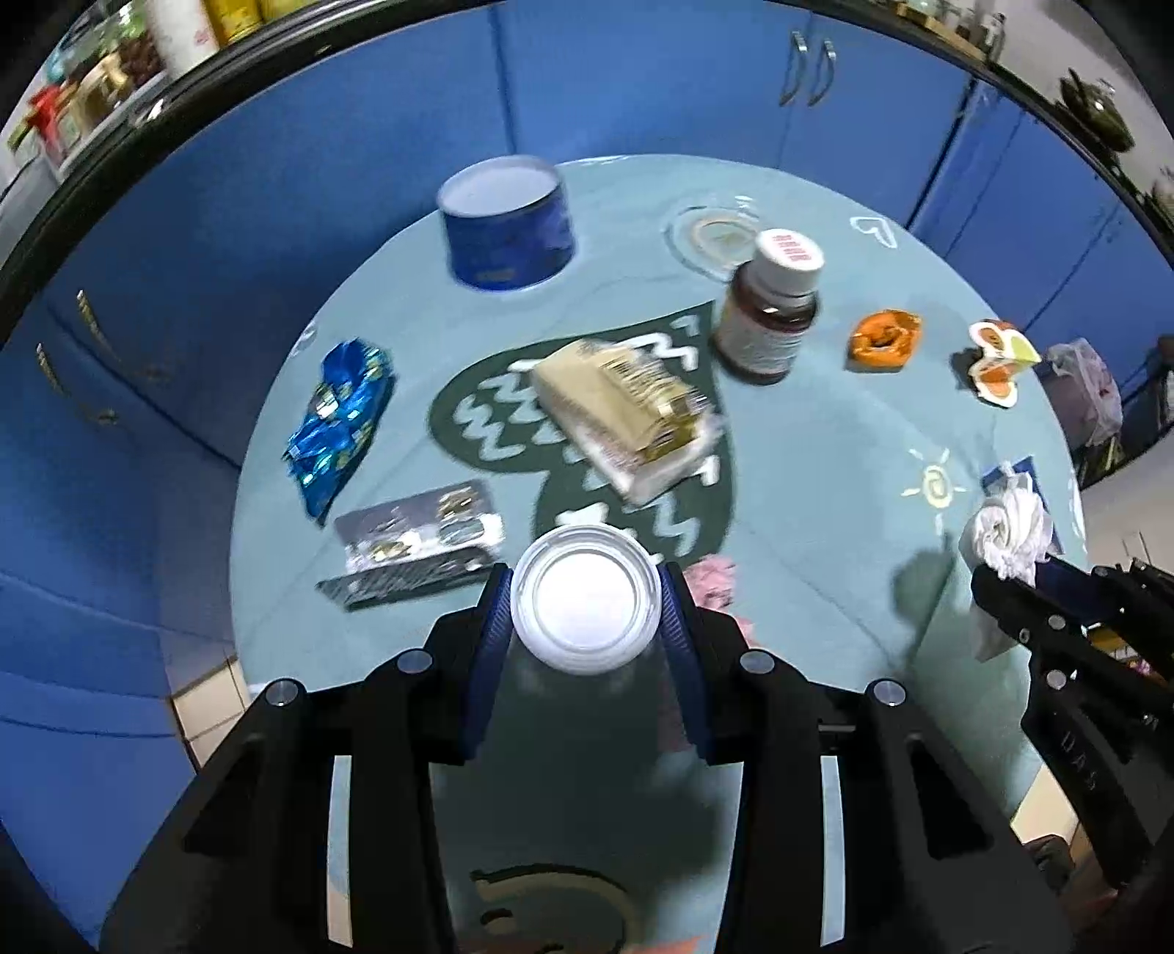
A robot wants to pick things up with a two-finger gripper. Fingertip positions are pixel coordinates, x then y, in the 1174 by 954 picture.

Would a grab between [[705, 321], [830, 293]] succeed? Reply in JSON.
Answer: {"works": true}

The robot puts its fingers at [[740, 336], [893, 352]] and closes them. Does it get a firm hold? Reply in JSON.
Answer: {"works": false, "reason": "slips"}

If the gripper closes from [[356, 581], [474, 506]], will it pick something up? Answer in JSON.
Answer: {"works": false, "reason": "too_narrow"}

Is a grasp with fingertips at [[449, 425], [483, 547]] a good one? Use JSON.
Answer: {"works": false, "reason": "finger_hits_object"}

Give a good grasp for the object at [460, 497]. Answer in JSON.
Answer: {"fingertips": [[401, 480], [429, 616]]}

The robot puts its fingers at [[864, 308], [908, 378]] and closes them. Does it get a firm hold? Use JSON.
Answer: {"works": true}

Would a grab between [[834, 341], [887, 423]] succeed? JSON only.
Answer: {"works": false, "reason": "slips"}

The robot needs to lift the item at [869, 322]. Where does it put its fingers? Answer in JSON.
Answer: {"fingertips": [[853, 310], [909, 382]]}

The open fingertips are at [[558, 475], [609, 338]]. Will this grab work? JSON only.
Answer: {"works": true}

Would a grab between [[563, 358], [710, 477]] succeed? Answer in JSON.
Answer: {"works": true}

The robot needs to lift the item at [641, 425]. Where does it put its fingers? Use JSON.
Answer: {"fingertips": [[577, 477], [668, 362]]}

